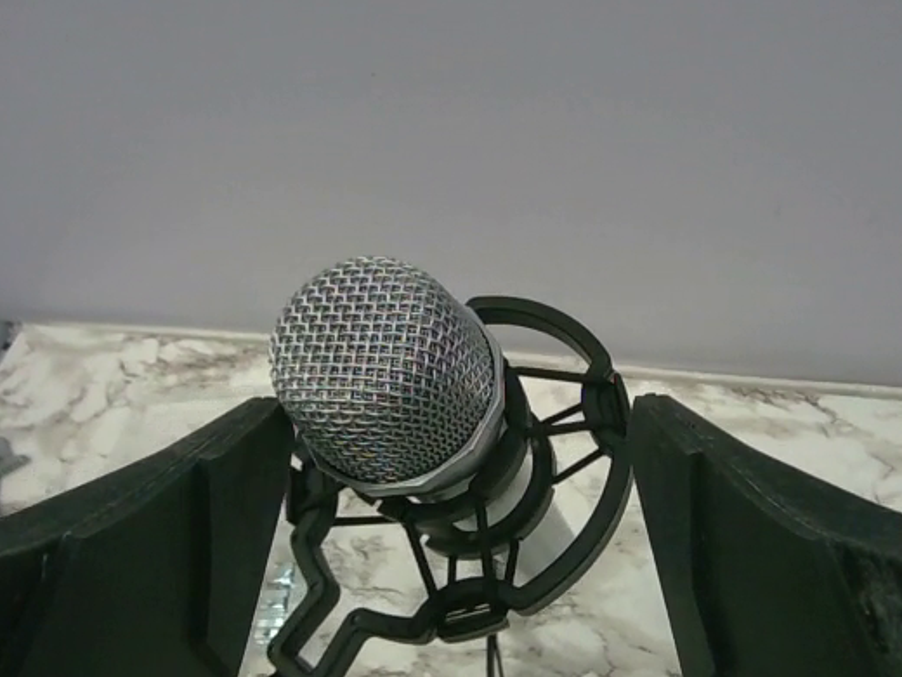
In a right-to-left scan of the image, is the shock mount located at (x=602, y=408) met before or after the midpoint? before
Would moving the shock mount located at (x=602, y=408) a bit to the right, as the camera sees it, bring it sideways closer to the microphone located at (x=382, y=368)? no
